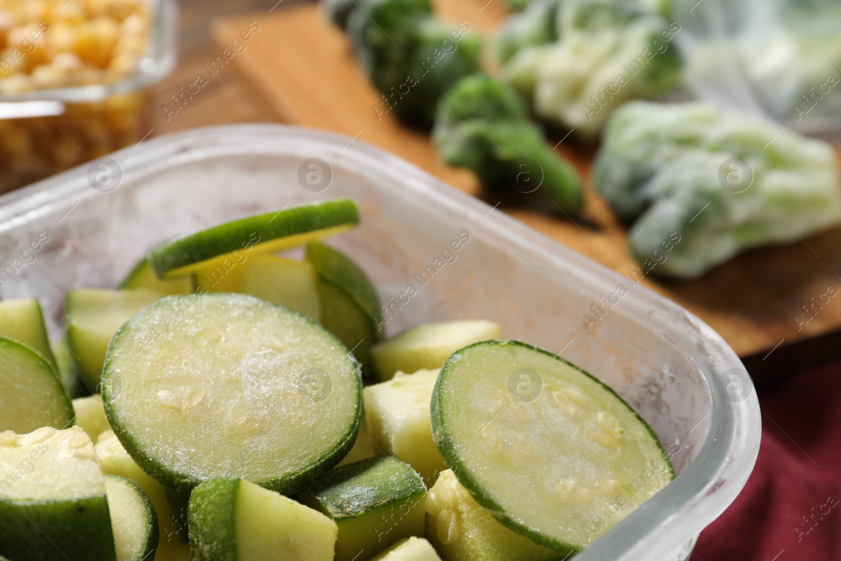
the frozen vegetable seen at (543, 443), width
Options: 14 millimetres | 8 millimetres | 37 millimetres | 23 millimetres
37 millimetres
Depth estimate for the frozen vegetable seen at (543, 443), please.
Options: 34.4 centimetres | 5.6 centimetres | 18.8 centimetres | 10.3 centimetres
18.8 centimetres
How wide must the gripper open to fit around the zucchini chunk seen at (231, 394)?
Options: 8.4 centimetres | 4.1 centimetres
4.1 centimetres
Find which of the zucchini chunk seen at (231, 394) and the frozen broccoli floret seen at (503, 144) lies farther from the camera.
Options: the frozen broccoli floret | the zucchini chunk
the frozen broccoli floret
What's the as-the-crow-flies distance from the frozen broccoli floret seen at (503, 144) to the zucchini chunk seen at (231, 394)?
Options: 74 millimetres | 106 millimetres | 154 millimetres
154 millimetres
